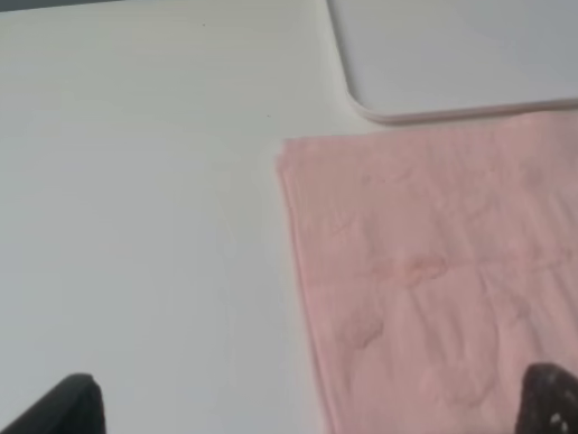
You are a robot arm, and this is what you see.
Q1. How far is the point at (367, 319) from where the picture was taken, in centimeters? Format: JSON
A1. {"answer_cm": 42.5}

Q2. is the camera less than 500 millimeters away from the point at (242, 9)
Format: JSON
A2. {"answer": false}

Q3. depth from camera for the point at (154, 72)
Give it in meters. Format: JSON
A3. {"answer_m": 0.582}

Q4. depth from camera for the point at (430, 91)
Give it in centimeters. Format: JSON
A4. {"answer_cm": 56.2}

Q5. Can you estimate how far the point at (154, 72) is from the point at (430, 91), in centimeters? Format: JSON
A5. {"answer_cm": 23.3}

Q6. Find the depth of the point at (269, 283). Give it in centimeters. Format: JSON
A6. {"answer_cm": 44.4}

